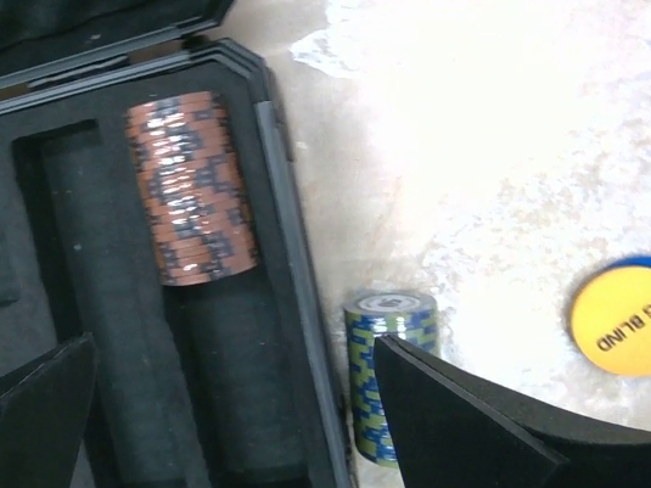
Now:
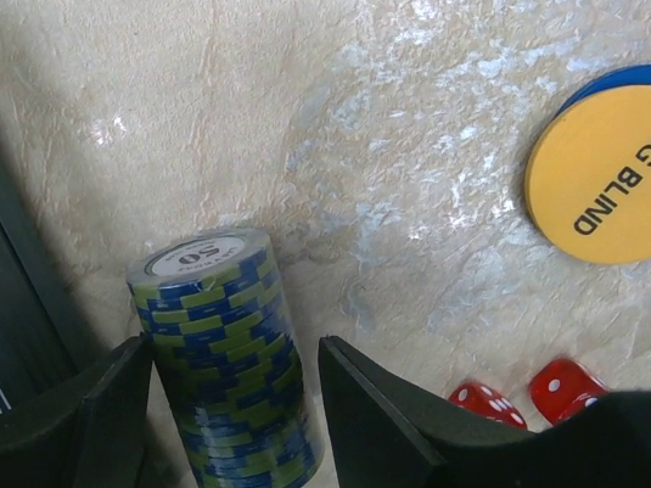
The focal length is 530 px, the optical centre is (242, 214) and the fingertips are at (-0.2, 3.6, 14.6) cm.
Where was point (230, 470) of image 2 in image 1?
[377, 438]
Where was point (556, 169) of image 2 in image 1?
[592, 306]
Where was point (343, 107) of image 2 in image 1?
[469, 235]
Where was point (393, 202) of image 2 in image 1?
[487, 299]
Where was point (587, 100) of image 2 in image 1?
[619, 269]
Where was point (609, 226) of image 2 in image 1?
[619, 349]
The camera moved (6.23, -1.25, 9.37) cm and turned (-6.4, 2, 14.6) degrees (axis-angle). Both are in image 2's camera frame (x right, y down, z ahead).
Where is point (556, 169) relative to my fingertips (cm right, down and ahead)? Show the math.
Same point in image 1: (592, 306)
Lens distortion: small, but the parallax is too slight for a reliable depth
Depth by eye ≈ 13.9 cm
Right of the camera = (x - centre x) * depth / focal length = (556 - 242) * 13.9 / 530 = 8.2 cm
Down from the camera = (y - centre y) * depth / focal length = (169 - 214) * 13.9 / 530 = -1.2 cm
Offset = (right, down, depth) - fingertips = (8.2, -1.2, 13.9) - (-0.2, 3.6, 14.6) = (8.4, -4.8, -0.7) cm
Is that point where the fingertips would close? no
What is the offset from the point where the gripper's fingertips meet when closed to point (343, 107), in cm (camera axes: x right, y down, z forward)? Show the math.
Same point in image 1: (469, 235)
Lens distortion: small
Corrected for the turn = (469, 235) rotated by (6.4, -2, -14.6) degrees = (440, 121)
Disparity in x = 440 - 343 = 97 px
Pixels from centre = 440 - 242 = 198 px
Depth = (focal length * move right - pixels from centre * move ahead) / disparity = (530 * 6.23 - 198 * 9.37) / 97 = (3301.9 - 1855.26) / 97 = 1446.64 / 97 = 14.9 cm
Right of the camera = (x - centre x) * depth / focal length = (343 - 242) * 14.9 / 530 = 2.8 cm
Down from the camera = (y - centre y) * depth / focal length = (107 - 214) * 14.9 / 530 = -3.0 cm
Offset = (right, down, depth) - fingertips = (2.8, -3.0, 14.9) - (-0.2, 3.6, 14.6) = (3.0, -6.6, 0.3) cm
Is that point where the fingertips would close? no
